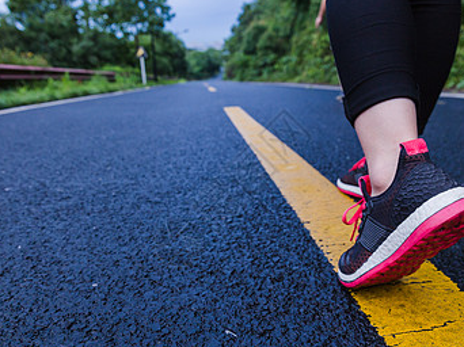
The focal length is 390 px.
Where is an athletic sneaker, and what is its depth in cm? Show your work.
Location: (409, 220)
Opposite edges: (341, 281), (453, 180)
Span in the image = √((453 − 341)² + (281 − 180)²) = 151 px
Real span ≈ 19.9 cm
Distance = focal length × real span ÷ span in the image = 390 × 19.9 ÷ 151 = 51.4 cm
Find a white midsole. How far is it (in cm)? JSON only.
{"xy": [407, 229], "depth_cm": 50.0}
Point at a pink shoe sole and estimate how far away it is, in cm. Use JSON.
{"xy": [429, 240], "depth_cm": 48.5}
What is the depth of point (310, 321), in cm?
50.6
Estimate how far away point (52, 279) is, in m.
0.60
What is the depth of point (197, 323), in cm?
50.9
